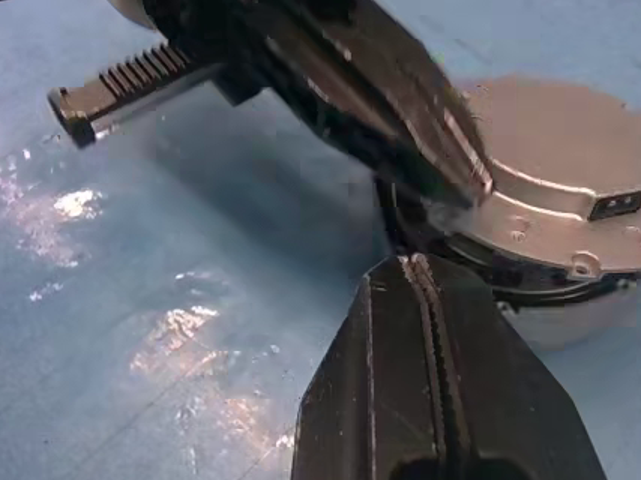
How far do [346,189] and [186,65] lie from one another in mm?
85

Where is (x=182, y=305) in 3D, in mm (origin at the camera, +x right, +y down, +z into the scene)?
(-46, 22, 203)

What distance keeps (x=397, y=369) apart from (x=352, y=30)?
0.306ft

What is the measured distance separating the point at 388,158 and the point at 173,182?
0.404 feet

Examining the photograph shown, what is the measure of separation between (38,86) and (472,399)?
0.277 m

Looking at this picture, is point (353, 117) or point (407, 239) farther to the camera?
point (407, 239)

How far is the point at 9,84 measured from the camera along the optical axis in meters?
0.283

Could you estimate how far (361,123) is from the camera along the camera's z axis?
13.4cm

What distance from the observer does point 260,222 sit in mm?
221

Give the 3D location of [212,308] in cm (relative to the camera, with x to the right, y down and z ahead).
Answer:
(-3.6, 2.3, 20.1)

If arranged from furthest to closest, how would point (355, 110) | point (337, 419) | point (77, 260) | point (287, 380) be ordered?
point (77, 260), point (287, 380), point (355, 110), point (337, 419)

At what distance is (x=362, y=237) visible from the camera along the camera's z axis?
0.700ft

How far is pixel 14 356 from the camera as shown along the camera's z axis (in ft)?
0.644

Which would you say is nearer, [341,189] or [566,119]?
[566,119]

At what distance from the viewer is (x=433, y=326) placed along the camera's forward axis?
0.248ft

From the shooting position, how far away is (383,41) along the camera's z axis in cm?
13.8

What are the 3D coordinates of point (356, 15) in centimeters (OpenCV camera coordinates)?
(0.9, -5.4, 13.9)

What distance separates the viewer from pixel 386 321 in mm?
76

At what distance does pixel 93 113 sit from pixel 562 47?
21.5 centimetres

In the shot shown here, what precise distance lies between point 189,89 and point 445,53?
0.148m

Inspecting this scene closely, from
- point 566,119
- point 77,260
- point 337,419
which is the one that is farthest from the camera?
point 77,260

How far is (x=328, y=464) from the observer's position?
0.202 feet

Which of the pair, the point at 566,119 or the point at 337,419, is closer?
the point at 337,419
